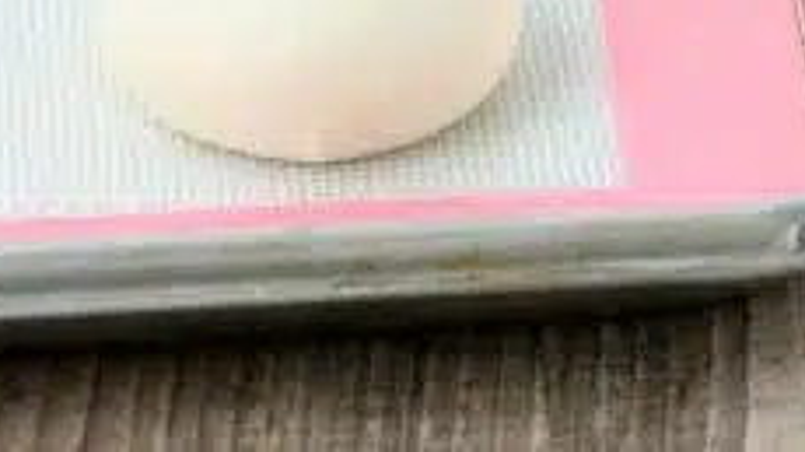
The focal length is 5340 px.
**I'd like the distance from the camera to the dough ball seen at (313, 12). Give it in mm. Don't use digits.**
Six hundred ninety-four millimetres.

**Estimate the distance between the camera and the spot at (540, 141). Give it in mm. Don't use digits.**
Seven hundred six millimetres.

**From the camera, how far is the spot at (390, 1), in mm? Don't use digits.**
Six hundred ninety-four millimetres.

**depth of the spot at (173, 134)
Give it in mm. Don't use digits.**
Seven hundred six millimetres.

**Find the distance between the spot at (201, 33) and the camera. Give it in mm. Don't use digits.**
Six hundred ninety-five millimetres.

